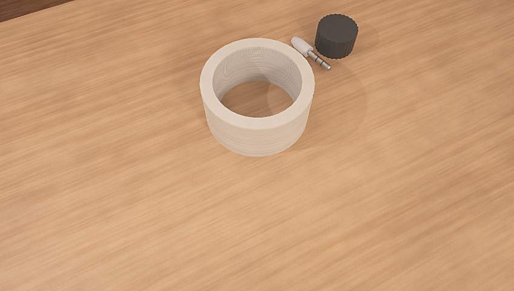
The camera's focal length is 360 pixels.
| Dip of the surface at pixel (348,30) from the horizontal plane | 0° |
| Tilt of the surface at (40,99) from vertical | 90° |
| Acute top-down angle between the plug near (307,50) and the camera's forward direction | 41° |
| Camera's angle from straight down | 29° |
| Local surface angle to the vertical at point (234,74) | 0° |
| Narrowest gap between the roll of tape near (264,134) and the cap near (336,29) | 0.05 m |
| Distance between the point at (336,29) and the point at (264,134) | 0.15 m |
